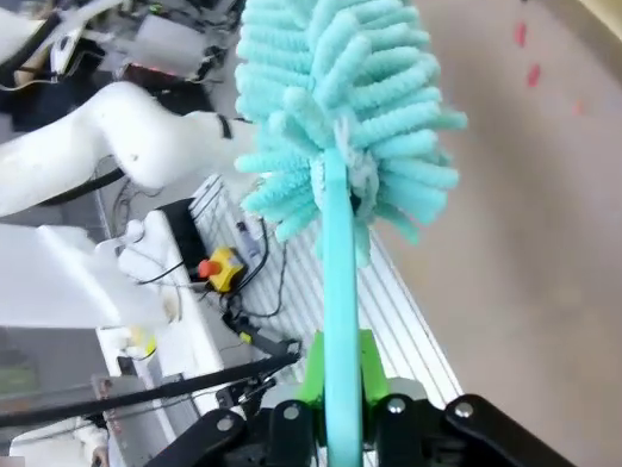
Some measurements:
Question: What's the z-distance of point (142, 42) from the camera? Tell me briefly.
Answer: 72.8 inches, roughly.

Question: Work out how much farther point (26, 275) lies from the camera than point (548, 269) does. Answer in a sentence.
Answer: Point (26, 275) is farther by 12.7 inches.

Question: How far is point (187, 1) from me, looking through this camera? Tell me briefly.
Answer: Somewhere near 73.8 inches.

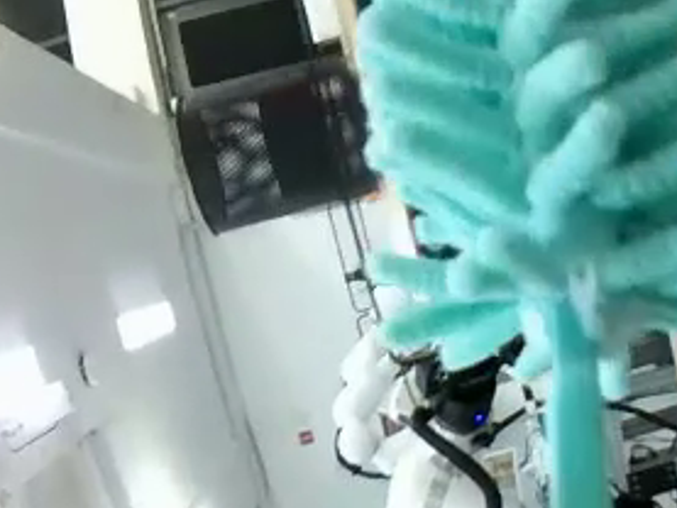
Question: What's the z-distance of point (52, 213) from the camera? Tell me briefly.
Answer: 142.5 inches, roughly.

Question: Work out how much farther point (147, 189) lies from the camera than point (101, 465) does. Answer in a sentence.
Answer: Point (147, 189) is farther by 67.3 inches.

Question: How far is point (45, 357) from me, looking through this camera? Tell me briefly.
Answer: Somewhere near 127.4 inches.

